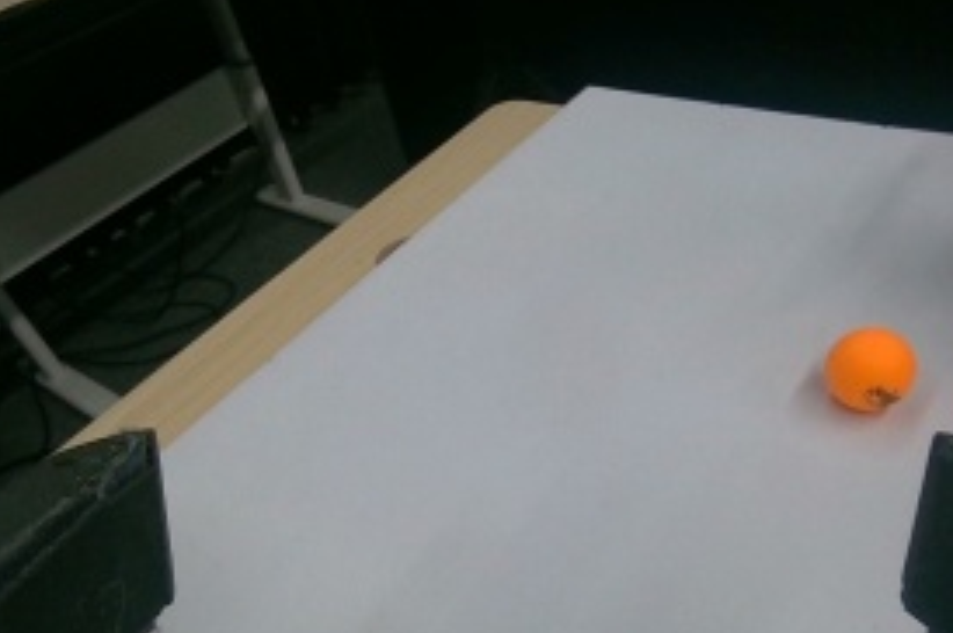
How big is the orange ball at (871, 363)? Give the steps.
Real size ≈ 4.0 cm
Edge pixels: (871, 328), (871, 412)
Size in the image = 412 - 328 = 84 px
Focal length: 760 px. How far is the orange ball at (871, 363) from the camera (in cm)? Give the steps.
Depth = focal length × real size / size in the image = 760 × 4.0 / 84 = 36.2 cm
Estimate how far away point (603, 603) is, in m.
0.335
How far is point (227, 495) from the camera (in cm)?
41.9
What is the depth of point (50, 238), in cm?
163.3
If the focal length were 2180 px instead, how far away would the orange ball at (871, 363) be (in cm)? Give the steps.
Depth = focal length × real size / size in the image = 2180 × 4.0 / 84 = 103.8 cm
